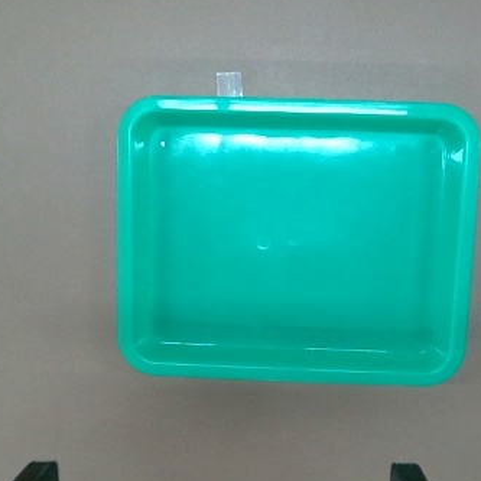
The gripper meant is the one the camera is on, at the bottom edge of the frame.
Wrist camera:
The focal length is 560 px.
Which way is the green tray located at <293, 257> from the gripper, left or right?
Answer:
Right
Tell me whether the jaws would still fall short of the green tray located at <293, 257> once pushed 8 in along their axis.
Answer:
Yes
